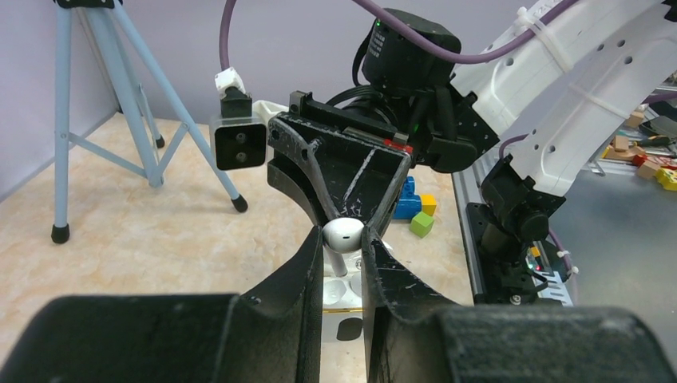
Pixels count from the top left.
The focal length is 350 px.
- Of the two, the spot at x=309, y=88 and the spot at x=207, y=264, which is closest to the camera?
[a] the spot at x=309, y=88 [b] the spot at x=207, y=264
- b
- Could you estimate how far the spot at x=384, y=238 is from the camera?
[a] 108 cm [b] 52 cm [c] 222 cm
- b
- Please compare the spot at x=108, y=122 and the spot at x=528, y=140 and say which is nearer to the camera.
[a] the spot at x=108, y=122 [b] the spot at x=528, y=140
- b
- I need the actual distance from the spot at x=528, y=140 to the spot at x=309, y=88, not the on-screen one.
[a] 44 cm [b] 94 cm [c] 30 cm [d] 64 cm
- a
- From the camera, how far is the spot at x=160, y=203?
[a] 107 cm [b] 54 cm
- b
